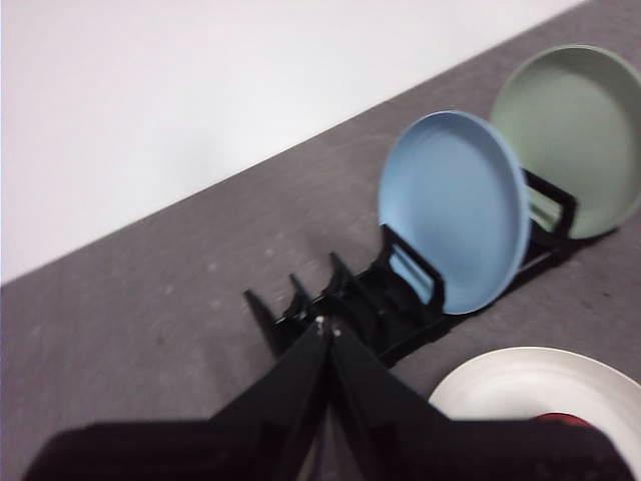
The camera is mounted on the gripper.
1. How long would a straight line from the spot at [139, 194] to the spot at [545, 111] be?
A: 7.6 inches
B: 42.4 inches
C: 23.9 inches
D: 13.5 inches
C: 23.9 inches
2. Please report how much more distance separates the camera from the spot at [617, 17] than from the spot at [545, 111].
A: 26.4 inches
B: 14.8 inches
B: 14.8 inches
3. Which one is more distant from the lens: the spot at [59, 37] or the spot at [150, 157]?
A: the spot at [150, 157]
B: the spot at [59, 37]
A: the spot at [150, 157]
4. what is distance of the spot at [375, 279] to the camera
A: 2.2 inches
B: 21.1 inches
C: 10.0 inches
D: 4.7 inches
B: 21.1 inches
5. What distance separates the spot at [139, 194] from the camera?
A: 120.6 inches
B: 59.8 inches
C: 29.6 inches
C: 29.6 inches
6. Tell me how far into the scene the spot at [201, 184] sits, measured from the camera.
A: 15.1 inches
B: 64.7 inches
C: 31.2 inches
D: 134.0 inches
C: 31.2 inches
